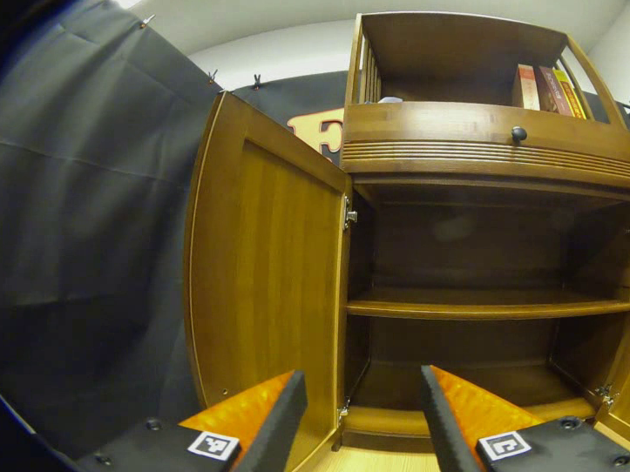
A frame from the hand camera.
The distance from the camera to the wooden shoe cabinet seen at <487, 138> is 35.2 cm.
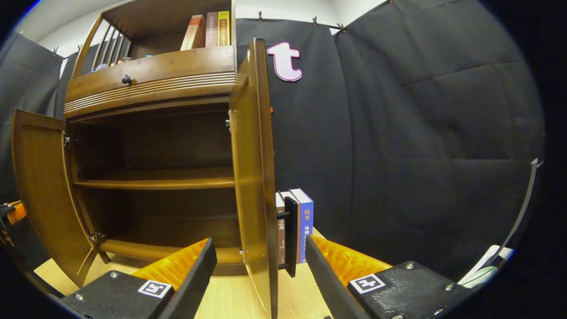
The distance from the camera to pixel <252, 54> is 16.3 cm.
